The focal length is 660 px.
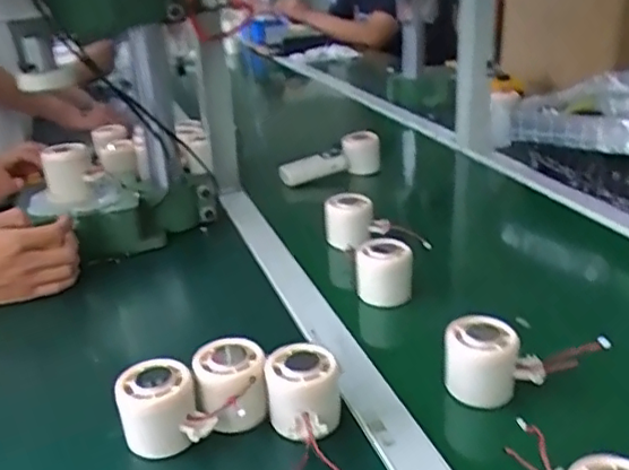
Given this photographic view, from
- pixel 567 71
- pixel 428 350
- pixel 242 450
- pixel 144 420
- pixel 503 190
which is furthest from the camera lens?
pixel 567 71

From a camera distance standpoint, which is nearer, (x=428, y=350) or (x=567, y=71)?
(x=428, y=350)

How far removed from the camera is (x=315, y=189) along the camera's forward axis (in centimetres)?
105.8

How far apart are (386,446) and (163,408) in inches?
6.56

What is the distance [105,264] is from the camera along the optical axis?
2.647ft

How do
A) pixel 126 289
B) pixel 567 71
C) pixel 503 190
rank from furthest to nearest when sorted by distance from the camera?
pixel 567 71
pixel 503 190
pixel 126 289

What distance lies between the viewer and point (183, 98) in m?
1.059

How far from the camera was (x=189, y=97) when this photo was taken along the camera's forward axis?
1075 millimetres

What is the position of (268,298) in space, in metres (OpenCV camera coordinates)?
(-0.062, 0.086, 0.895)

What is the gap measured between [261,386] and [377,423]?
0.094m

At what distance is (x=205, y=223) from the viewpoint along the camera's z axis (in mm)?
902

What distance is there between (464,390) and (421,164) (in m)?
1.019

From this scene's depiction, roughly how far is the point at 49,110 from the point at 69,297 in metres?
0.570

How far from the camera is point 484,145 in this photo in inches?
46.18

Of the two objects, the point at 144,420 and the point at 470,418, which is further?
the point at 470,418

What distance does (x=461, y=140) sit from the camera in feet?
3.936

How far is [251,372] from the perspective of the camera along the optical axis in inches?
20.03

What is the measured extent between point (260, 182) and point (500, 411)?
1.913 ft

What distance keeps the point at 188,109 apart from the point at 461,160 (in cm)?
50.5

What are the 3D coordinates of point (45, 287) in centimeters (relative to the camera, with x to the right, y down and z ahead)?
(-29.7, 5.8, 73.4)

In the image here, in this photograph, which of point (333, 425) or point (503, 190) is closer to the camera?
point (333, 425)

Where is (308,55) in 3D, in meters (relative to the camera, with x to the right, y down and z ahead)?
(-0.020, -0.589, 2.180)

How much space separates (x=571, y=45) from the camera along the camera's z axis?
1.537 meters
